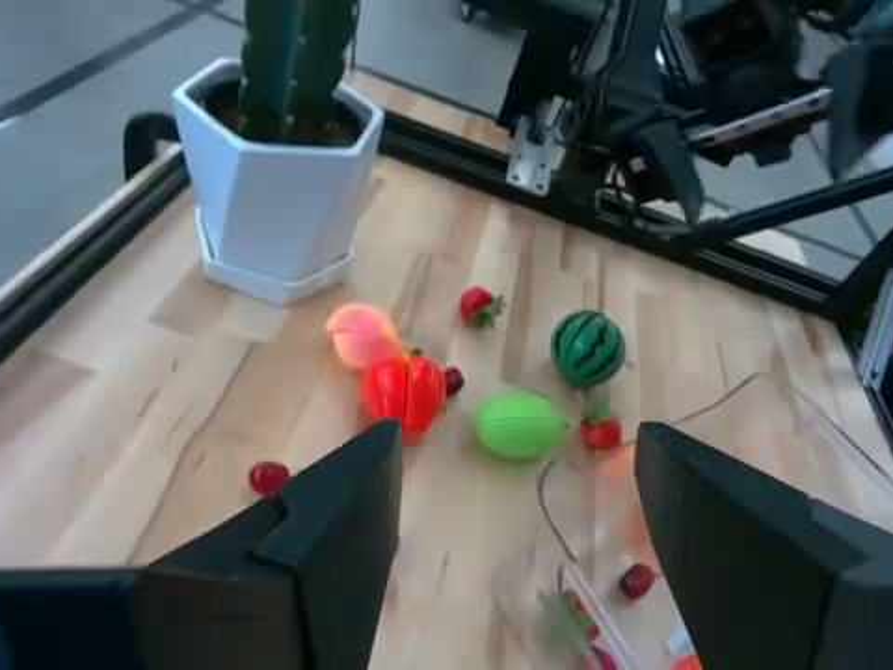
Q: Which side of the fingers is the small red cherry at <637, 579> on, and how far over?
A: 0.100 meters right.
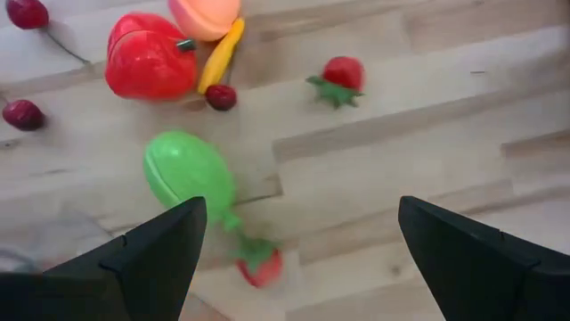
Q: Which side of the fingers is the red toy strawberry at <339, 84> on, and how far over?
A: 0.030 meters right.
